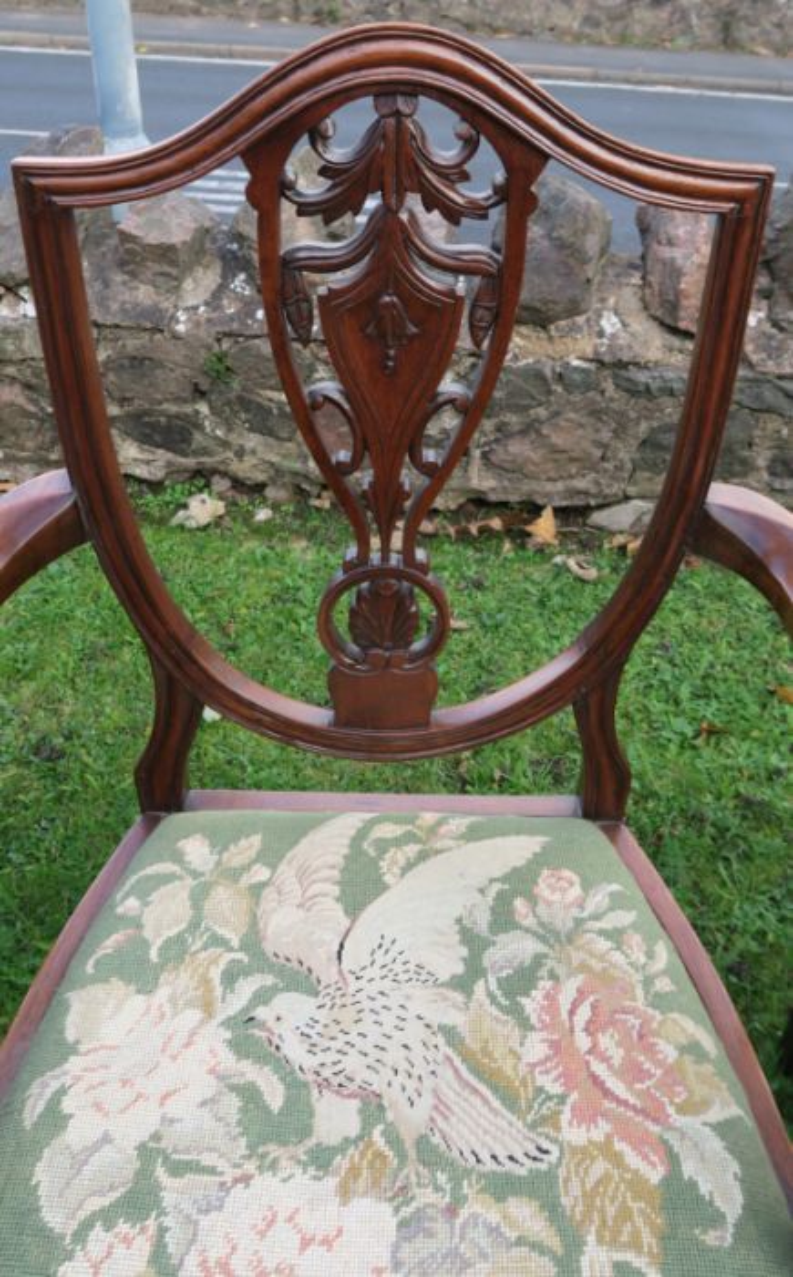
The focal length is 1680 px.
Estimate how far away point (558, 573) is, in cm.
246.4
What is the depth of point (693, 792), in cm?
204.1
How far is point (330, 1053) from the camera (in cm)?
114.0
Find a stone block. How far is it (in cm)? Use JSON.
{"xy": [562, 252], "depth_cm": 227.2}
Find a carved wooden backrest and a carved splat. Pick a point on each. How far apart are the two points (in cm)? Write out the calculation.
Carved wooden backrest: pixel (387, 380), depth ≈ 119.0 cm
Carved splat: pixel (394, 373), depth ≈ 118.7 cm
Offset in the image plane ≈ 0.7 cm
Depth offset = 119.0 − 118.7 = 0.3 cm
Distance = √(offset in the image plane² + depth offset²) = √(0.7² + 0.3²) = 0.8 cm
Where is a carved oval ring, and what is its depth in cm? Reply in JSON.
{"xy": [381, 573], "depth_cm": 127.0}
